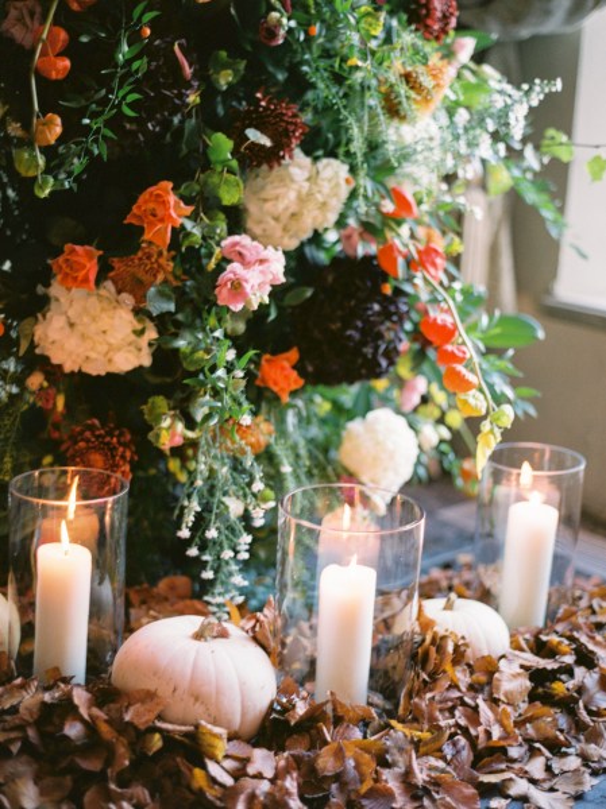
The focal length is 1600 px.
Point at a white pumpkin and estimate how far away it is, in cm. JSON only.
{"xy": [199, 673], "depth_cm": 163.2}
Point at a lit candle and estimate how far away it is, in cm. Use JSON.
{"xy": [62, 607], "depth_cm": 170.5}
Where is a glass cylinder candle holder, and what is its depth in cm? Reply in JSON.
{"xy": [347, 589], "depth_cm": 170.1}
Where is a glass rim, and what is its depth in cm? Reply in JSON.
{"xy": [356, 487], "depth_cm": 181.1}
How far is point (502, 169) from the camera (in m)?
2.19
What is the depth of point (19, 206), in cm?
190.0
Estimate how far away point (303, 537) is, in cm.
171.4
